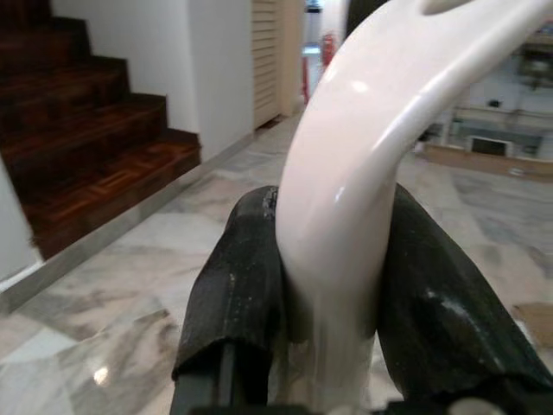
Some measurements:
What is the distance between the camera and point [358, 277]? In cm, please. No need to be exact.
6 cm
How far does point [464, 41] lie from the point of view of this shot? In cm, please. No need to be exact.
8 cm
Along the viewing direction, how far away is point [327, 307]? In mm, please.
64 mm
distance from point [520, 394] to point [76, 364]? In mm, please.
1093 mm
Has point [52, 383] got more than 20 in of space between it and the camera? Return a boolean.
true
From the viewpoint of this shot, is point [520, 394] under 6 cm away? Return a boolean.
false
